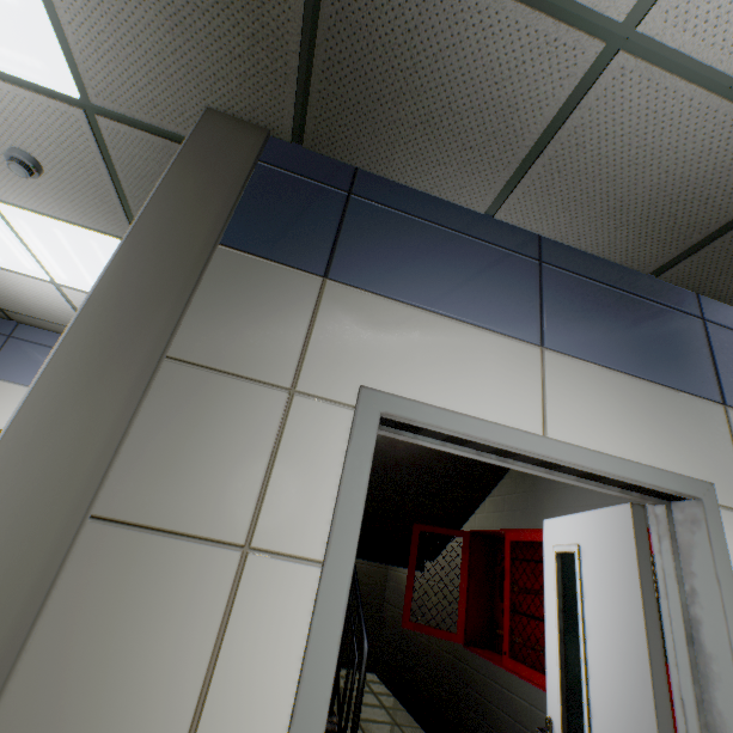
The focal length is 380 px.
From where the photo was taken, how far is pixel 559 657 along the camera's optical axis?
7.10 feet

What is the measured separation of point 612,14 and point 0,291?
16.7 ft

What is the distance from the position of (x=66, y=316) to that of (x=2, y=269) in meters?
0.72

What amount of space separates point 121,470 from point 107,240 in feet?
7.60

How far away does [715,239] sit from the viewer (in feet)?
6.04

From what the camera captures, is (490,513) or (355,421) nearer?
(355,421)

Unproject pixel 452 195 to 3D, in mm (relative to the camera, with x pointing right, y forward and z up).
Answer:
(424, 1880, 845)

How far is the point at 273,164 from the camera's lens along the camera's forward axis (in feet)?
5.60

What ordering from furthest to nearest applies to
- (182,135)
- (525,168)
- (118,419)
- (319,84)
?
(182,135), (525,168), (319,84), (118,419)

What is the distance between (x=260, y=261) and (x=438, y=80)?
97 cm

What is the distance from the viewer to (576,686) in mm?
2015

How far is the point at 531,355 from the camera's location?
1669mm

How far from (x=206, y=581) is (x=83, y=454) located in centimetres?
49

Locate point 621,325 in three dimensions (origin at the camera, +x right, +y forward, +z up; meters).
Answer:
(1.26, 1.89, 0.20)

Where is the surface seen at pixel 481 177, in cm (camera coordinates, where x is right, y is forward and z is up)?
(53, 177, 88)

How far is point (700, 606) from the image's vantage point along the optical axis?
1.47 metres

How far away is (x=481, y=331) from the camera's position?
1647 mm

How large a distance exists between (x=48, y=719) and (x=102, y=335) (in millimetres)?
967

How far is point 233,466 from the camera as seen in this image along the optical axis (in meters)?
1.19

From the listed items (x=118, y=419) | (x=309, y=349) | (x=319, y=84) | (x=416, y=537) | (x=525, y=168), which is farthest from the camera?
(x=416, y=537)

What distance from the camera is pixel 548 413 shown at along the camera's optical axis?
157 cm

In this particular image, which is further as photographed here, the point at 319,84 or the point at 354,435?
the point at 319,84
